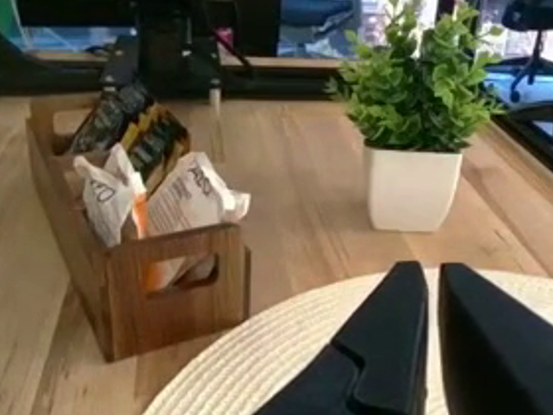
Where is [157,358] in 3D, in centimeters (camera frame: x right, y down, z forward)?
(-6.0, 7.8, 35.1)

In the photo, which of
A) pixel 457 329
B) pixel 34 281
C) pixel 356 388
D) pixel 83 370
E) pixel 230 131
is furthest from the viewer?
pixel 230 131

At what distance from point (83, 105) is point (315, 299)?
260 millimetres

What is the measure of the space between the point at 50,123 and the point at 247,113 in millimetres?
226

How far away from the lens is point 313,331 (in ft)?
1.206

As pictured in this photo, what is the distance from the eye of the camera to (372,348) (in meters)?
0.073

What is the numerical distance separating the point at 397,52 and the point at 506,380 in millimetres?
375

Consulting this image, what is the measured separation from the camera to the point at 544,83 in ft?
12.332

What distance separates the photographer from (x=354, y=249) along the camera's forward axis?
0.452 m

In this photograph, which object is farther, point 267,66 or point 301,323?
point 267,66

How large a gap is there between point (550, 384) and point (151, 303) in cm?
30.3

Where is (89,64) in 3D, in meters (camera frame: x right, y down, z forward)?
(-0.208, -0.164, 0.763)

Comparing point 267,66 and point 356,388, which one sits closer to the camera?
point 356,388

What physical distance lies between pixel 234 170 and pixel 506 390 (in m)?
0.501

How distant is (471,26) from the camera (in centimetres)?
40.7

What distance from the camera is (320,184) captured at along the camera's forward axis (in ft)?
1.781

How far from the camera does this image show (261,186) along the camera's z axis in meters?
0.540

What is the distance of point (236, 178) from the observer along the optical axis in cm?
54.9

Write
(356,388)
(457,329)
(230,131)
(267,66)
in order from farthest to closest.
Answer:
(267,66), (230,131), (457,329), (356,388)

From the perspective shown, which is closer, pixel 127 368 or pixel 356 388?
pixel 356 388

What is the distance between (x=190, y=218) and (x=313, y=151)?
26.3 cm

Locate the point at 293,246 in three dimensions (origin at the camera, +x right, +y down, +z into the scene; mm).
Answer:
(14, 27, 457)

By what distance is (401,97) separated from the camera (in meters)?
0.415
